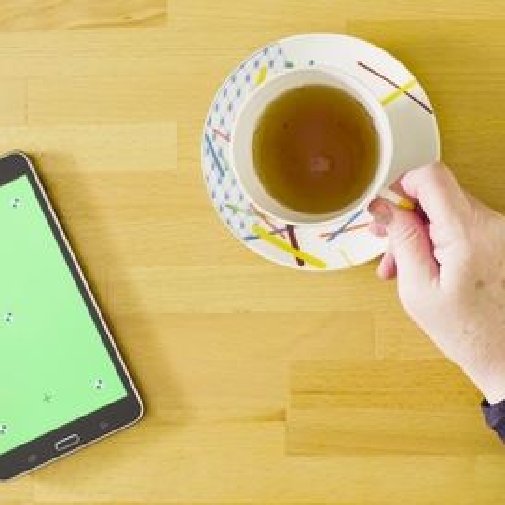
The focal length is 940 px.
Checking: how far is the saucer seen at (356,226) from my camera right now?
a. 0.604 m
b. 1.124 m
a. 0.604 m
Checking: how far is the teacup seen at (312,148) from my camera right now?
a. 0.604 m
b. 0.888 m
a. 0.604 m
Checking: how far is the tablet seen at (12,317) from my camera right now?
a. 1.359 m
b. 0.324 m
c. 0.158 m
d. 0.664 m
d. 0.664 m
Any idea how far the tablet seen at (12,317) is from the teacup seen at (312,148)?
a. 0.168 m
b. 0.248 m
b. 0.248 m
0.064 m of clearance, enough for the teacup seen at (312,148)?
a. Yes
b. No
b. No
